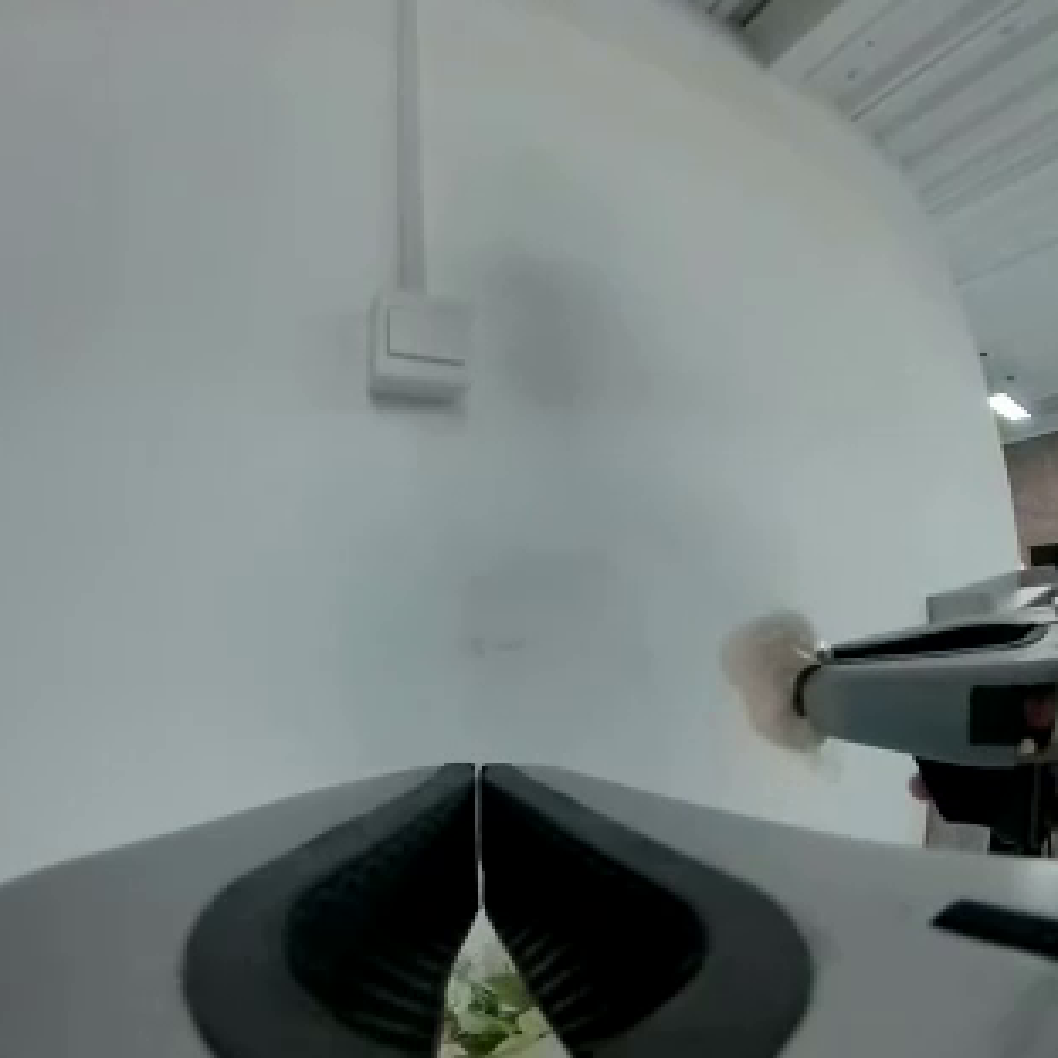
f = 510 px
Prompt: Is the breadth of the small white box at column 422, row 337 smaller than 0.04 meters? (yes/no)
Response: No

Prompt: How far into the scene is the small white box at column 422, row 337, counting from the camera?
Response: Around 0.417 meters

